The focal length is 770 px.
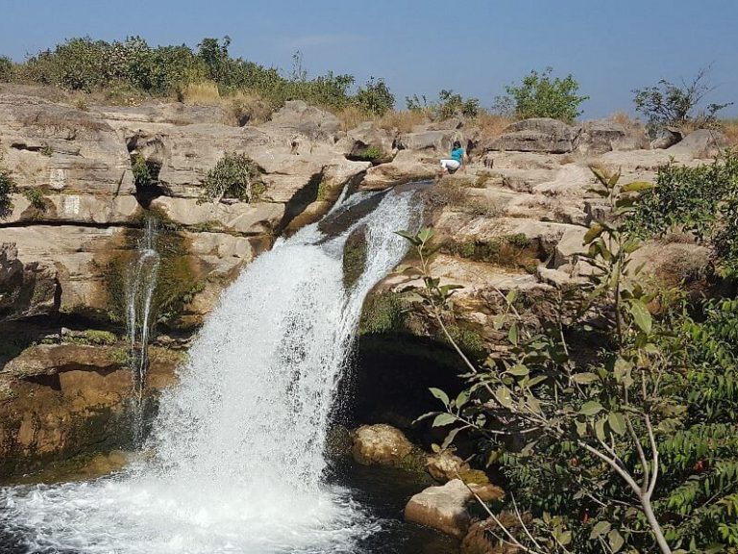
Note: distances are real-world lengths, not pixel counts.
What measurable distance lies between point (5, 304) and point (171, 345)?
423cm

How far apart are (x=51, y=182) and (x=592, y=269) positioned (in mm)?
12852

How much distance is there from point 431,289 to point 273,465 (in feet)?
35.2

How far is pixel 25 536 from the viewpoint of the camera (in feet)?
42.4

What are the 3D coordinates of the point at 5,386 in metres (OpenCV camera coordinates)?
(-7.70, 2.31, 15.89)

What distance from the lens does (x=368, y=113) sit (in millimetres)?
31200

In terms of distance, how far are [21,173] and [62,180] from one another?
0.96 metres

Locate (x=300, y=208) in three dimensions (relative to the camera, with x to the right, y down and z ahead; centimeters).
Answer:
(-193, -193, 2152)

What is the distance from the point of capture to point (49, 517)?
44.7ft

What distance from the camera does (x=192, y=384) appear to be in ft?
58.3

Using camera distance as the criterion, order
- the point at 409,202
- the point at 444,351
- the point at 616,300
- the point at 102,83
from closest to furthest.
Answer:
the point at 616,300
the point at 444,351
the point at 409,202
the point at 102,83

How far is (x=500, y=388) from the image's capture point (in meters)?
5.79

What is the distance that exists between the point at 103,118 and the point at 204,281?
742cm

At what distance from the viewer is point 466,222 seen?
17294mm

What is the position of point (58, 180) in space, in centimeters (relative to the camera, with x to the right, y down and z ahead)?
(-766, -238, 1857)

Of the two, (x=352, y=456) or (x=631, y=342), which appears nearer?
(x=631, y=342)

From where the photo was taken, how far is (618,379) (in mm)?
5438

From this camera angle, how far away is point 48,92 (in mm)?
25831

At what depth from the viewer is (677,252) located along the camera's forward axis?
12990mm

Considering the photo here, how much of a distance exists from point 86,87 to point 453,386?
19502 mm

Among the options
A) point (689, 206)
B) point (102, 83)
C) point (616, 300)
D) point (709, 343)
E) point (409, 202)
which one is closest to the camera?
point (616, 300)

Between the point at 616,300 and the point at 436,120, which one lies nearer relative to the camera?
the point at 616,300

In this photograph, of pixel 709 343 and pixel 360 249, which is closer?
pixel 709 343
